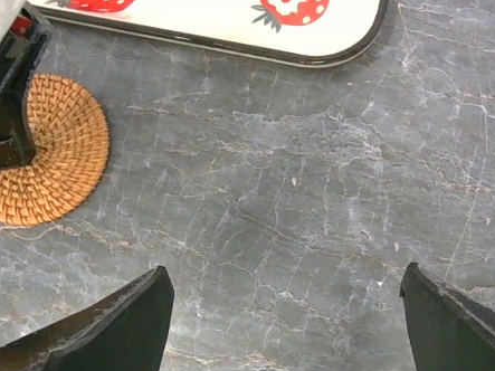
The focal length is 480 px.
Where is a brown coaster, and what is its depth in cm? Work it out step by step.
Position in the image: (26, 194)
Opposite edges: (8, 223), (89, 92)
Span in the image = √((89 - 8)² + (223 - 92)²) = 154 px
Real span ≈ 9.5 cm
Distance = focal length · real span / span in the image = 480 · 9.5 / 154 = 29.6 cm
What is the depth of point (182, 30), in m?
0.318
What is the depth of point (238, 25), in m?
0.318
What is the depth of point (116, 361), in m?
0.101
